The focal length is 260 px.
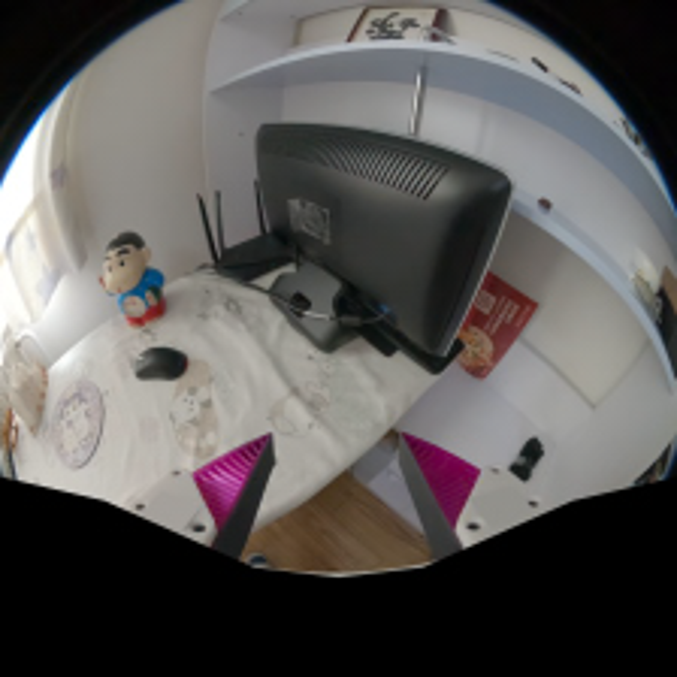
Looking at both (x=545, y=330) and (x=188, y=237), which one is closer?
(x=545, y=330)

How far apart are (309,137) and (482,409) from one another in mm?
825

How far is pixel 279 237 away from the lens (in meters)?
0.592

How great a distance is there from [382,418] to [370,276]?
0.238m

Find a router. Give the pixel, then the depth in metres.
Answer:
(249, 243), 0.698 metres

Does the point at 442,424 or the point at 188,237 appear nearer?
the point at 442,424

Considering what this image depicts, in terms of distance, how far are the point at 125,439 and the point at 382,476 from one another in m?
1.066

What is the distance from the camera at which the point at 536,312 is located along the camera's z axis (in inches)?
21.62

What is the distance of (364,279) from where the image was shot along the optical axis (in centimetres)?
41.2

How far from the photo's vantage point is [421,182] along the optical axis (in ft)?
0.778

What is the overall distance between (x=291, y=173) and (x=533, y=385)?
0.834m

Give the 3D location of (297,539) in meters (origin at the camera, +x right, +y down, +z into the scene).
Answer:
(-0.207, 1.014, 1.020)

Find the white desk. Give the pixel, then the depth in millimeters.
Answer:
(273,379), 461 millimeters

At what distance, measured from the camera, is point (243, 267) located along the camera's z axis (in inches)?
24.94

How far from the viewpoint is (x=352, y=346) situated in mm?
534

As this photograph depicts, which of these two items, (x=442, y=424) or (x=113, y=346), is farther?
(x=442, y=424)

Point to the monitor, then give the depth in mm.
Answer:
(370, 200), 297 mm

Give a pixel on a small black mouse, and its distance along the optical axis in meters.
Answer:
[161,364], 0.423 meters

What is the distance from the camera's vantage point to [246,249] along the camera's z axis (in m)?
0.676

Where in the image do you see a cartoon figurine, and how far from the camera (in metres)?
[134,282], 0.414 metres

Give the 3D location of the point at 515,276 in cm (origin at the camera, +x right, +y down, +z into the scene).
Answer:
(44.9, -15.5, 55.0)

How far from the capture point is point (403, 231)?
29.1 cm

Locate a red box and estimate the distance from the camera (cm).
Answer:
(494, 321), 60.2 cm
